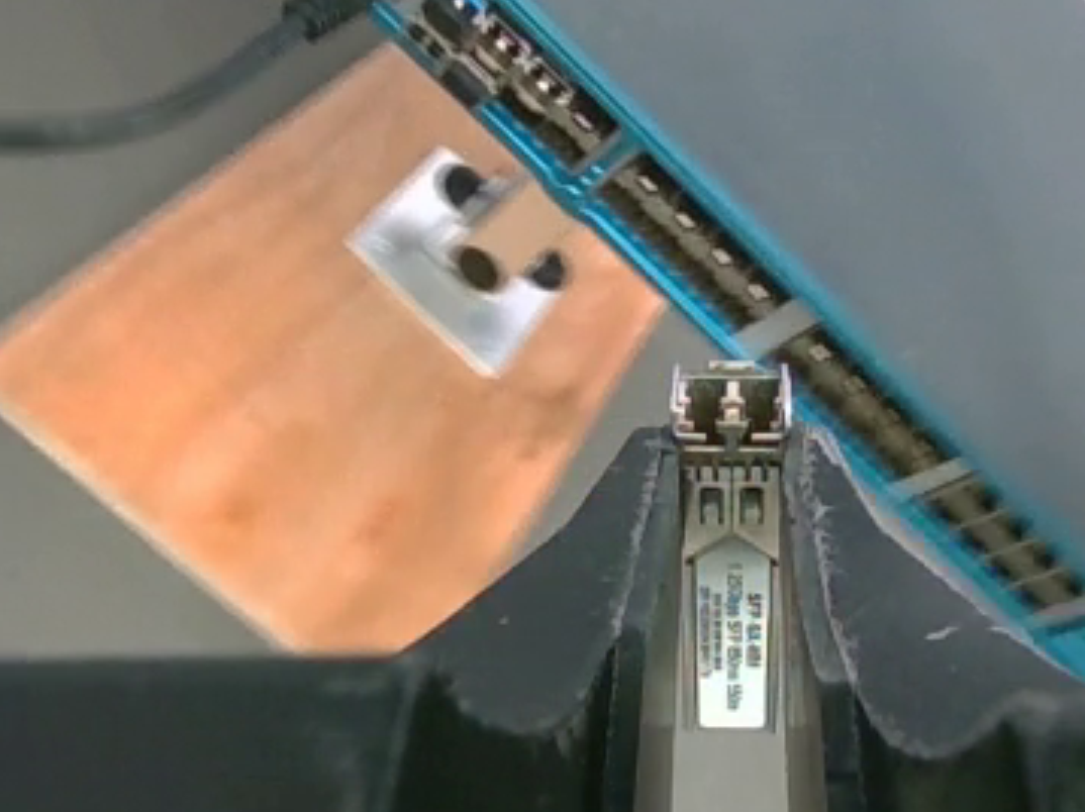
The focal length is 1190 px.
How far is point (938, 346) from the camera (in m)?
0.347
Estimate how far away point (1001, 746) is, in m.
0.038
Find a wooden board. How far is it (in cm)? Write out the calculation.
Location: (243, 392)
Endpoints: (170, 204), (519, 537)
Apparent size = √((519 − 170)² + (537 − 204)²) = 482 px
Real size ≈ 22.5 cm
Distance from the camera = focal length × real size / apparent size = 1190 × 22.5 / 482 = 55.5 cm
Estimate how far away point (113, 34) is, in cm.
56.1
